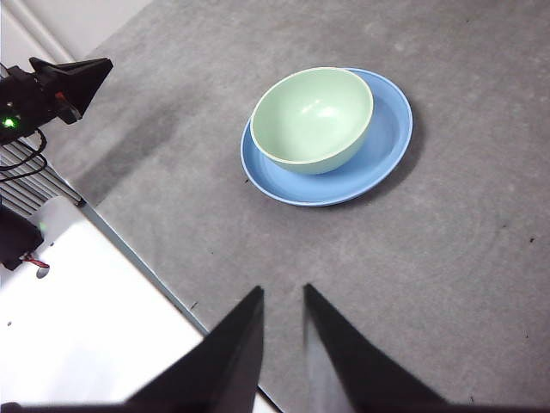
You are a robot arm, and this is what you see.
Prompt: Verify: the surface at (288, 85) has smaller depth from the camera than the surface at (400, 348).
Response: No.

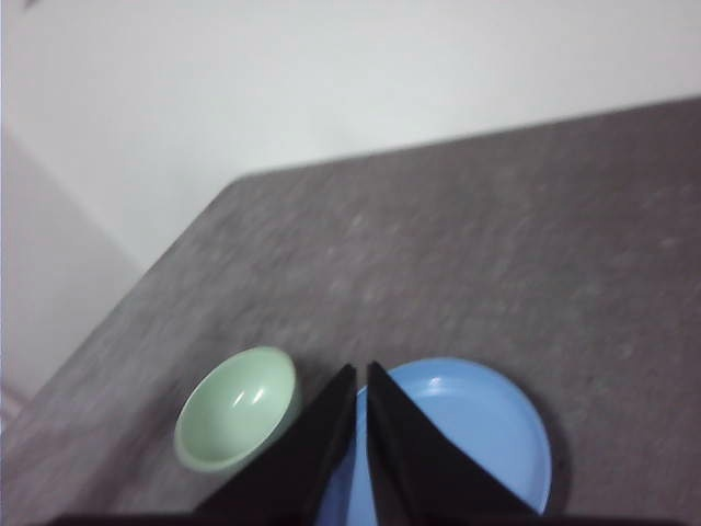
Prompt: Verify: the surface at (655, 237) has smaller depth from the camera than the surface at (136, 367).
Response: Yes.

